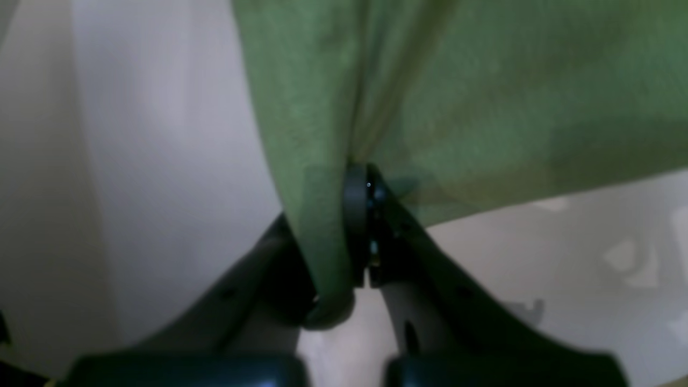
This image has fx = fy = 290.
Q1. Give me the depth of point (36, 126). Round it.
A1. Approximately 0.24 m.

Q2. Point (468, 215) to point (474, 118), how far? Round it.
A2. Around 0.04 m.

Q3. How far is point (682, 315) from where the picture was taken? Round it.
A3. Approximately 0.12 m.

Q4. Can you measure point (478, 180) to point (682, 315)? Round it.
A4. The distance is about 0.11 m.

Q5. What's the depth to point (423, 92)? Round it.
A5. That's 0.12 m.

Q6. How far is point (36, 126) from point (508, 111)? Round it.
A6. I get 0.35 m.

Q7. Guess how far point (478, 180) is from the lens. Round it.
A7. It's about 0.12 m away.

